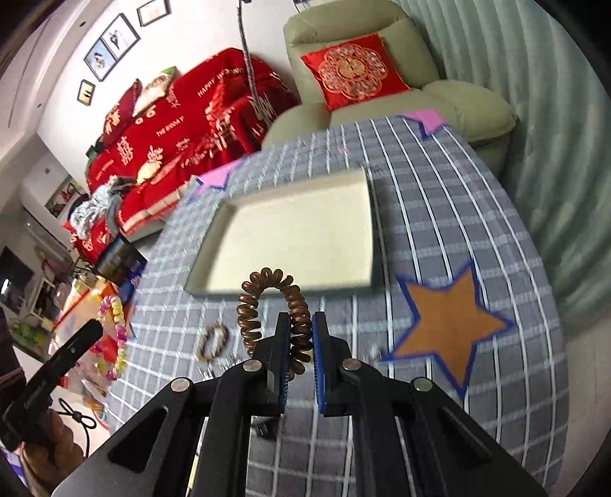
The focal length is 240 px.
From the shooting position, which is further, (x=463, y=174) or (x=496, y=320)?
(x=463, y=174)

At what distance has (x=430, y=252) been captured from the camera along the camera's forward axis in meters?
0.260

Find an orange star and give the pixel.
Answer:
(447, 329)

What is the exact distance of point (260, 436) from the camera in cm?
21.2

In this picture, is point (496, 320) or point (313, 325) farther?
point (496, 320)

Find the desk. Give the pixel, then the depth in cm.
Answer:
[477, 237], 24.2 cm

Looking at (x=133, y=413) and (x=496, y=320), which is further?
(x=133, y=413)

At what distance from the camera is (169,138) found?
1474mm

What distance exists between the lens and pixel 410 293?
0.244m

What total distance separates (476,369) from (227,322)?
1.057 feet

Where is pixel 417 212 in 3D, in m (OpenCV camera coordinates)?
(0.169, -0.070, 0.300)

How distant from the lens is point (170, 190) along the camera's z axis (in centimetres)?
121.4

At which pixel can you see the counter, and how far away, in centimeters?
(439, 214), 28.4 centimeters

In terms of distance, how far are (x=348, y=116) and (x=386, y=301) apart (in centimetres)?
83.3

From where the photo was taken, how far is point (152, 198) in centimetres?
129.2

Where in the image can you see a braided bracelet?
[211, 340]

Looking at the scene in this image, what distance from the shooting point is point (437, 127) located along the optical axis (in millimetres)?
391

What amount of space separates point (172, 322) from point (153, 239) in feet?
5.456

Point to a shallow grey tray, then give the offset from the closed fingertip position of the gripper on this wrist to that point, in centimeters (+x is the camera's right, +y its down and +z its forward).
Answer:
(293, 237), offset (-0.9, -7.3, 22.9)

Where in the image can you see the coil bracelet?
(272, 291)

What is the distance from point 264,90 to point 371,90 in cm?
64.8

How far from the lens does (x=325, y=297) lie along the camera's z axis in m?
0.281

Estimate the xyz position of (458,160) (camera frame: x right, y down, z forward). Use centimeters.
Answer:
(28.4, -18.0, 32.1)
